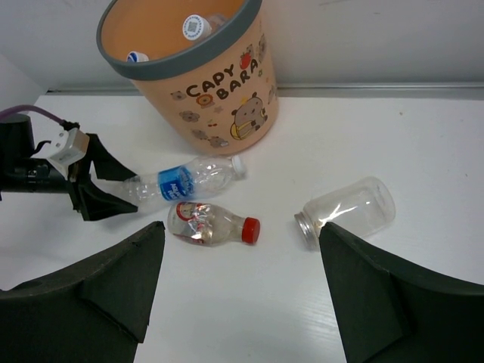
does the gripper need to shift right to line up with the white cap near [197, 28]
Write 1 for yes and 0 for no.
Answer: 0
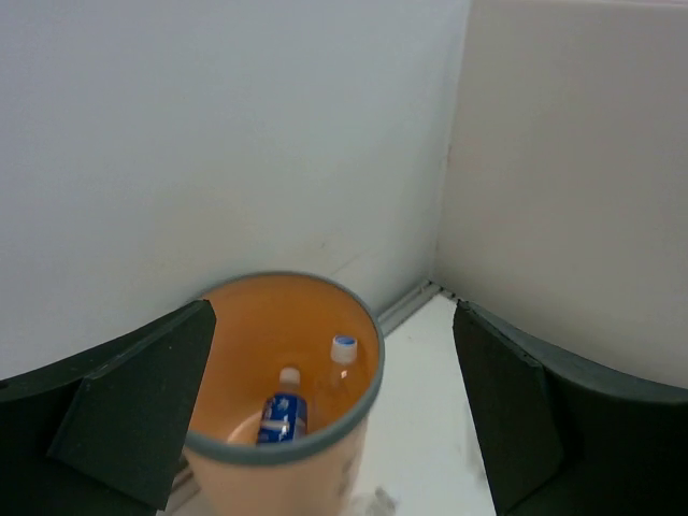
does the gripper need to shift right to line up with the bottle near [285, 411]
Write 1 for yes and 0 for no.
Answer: 0
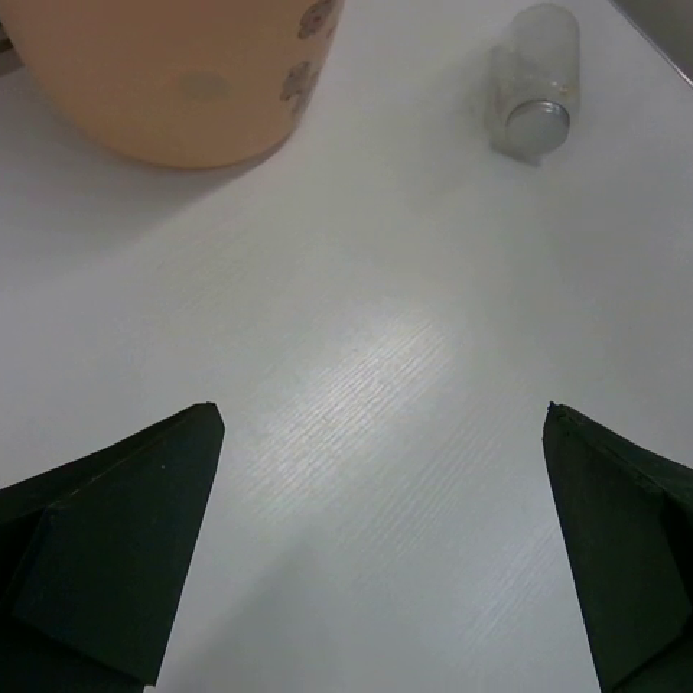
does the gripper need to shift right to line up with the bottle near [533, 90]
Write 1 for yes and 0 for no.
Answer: 1
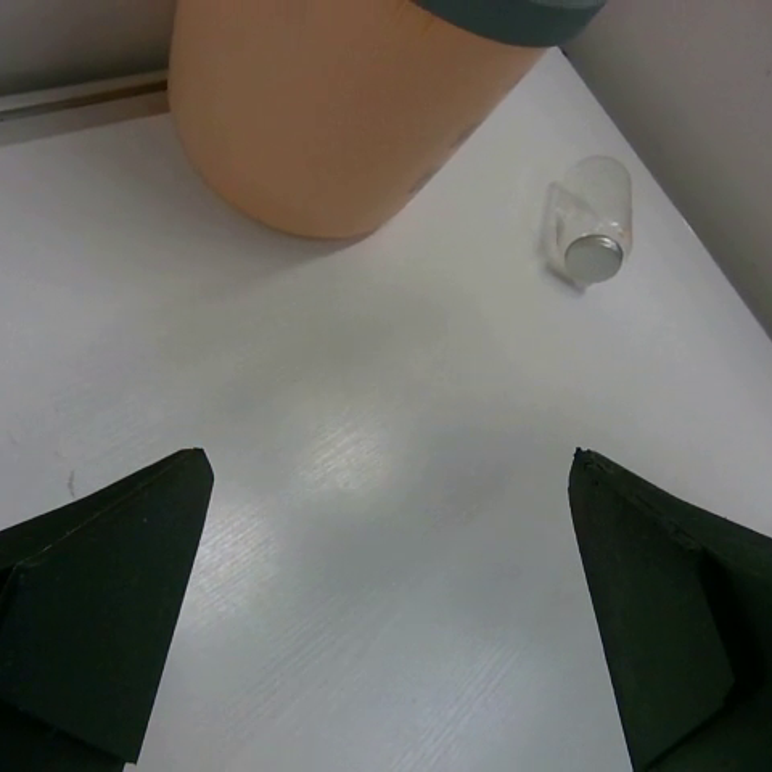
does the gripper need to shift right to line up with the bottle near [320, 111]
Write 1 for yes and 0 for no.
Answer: 0
